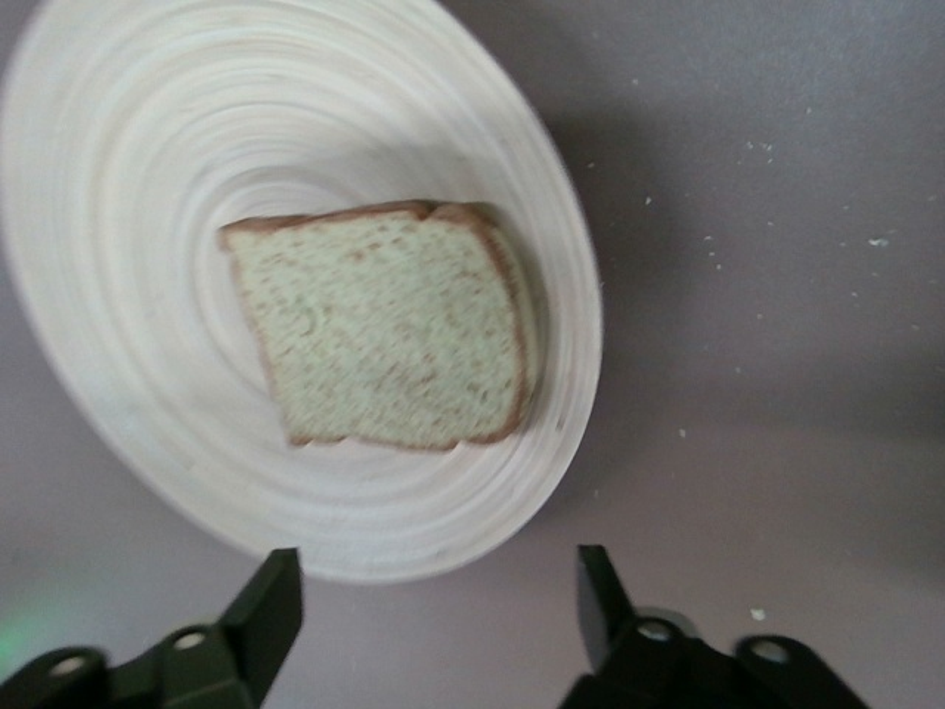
**Question:** what's the side-to-side gap from the fingers to the plate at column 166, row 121
1) left: 0.127 metres
2) right: 0.127 metres
**Answer:** 1

**Question:** In this camera frame, is the plate above or below where the gripper is pointing, i.e. should it move up or down?
1) down
2) up
**Answer:** 2

**Question:** In the direction the gripper is pointing, how far off is the plate?
1) 0.058 metres
2) 0.110 metres
**Answer:** 2

